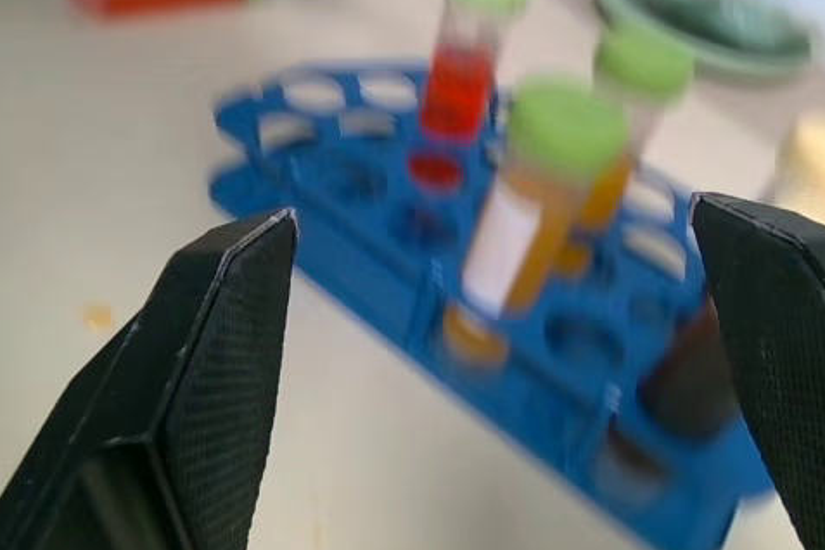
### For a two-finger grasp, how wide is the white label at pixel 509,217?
Approximately 1.7 centimetres.

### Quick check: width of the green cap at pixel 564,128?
Approximately 3.3 centimetres.

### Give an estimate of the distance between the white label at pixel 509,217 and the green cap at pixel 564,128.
Approximately 3.3 centimetres.

